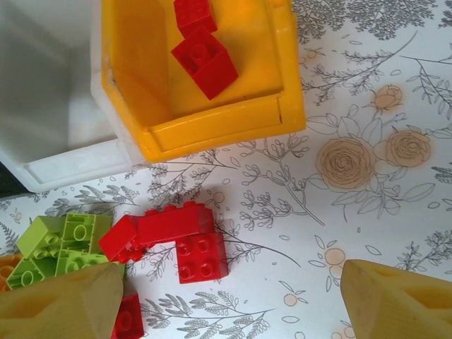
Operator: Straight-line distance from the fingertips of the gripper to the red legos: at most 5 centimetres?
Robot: No
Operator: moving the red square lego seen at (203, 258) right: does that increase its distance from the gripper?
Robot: No
